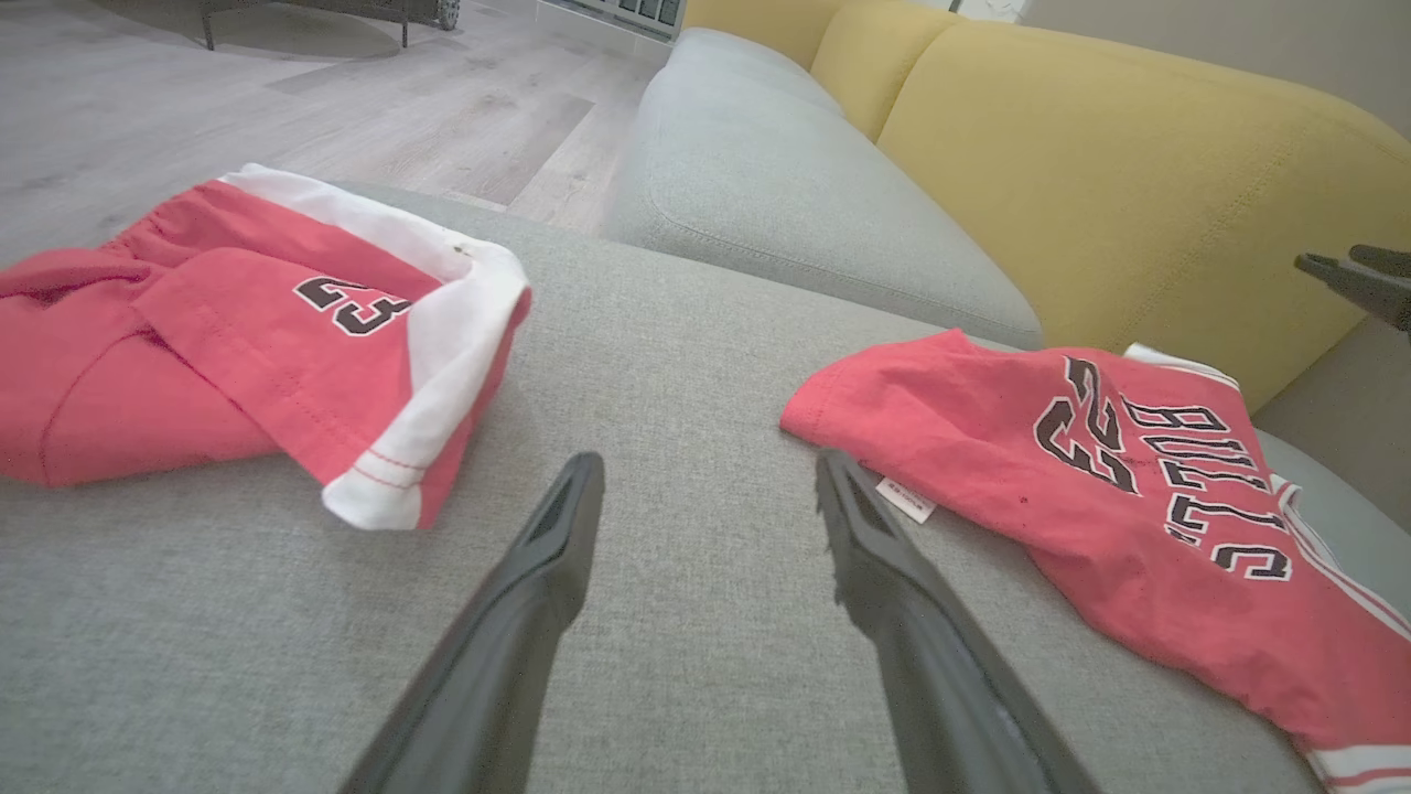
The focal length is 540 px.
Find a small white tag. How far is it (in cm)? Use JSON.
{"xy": [918, 511], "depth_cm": 24.7}
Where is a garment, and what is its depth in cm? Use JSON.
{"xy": [287, 321], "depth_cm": 18.5}
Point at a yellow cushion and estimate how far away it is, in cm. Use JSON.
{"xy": [879, 36], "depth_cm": 171.9}
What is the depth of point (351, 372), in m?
0.18
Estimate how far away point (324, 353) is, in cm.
18.1
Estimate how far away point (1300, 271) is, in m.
0.58
